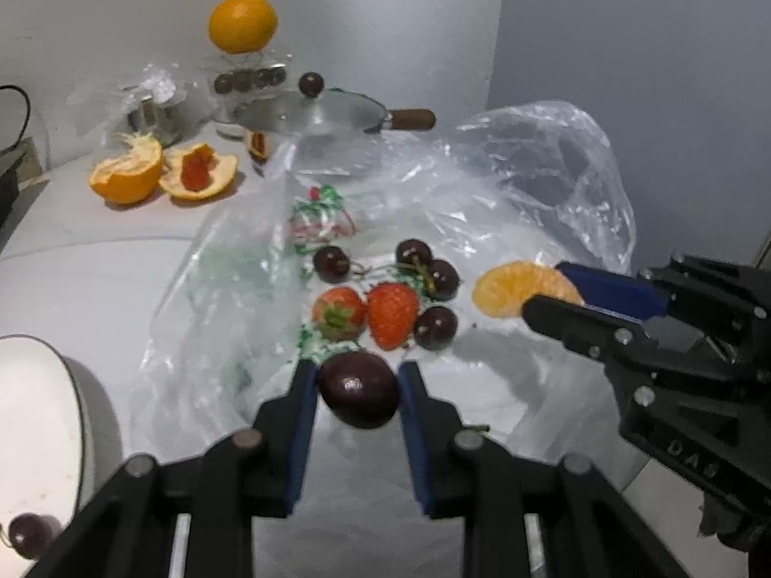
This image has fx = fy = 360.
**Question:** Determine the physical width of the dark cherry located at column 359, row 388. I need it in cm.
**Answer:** about 2.4 cm

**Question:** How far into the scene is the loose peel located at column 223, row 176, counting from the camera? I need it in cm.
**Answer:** about 35.0 cm

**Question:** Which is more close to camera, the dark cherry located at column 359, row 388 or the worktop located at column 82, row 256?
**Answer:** the dark cherry

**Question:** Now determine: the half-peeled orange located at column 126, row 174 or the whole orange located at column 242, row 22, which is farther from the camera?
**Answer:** the whole orange

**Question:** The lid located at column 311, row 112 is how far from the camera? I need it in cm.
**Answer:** about 38.3 cm

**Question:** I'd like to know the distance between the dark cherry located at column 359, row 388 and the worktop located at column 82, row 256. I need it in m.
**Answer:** about 0.322 m

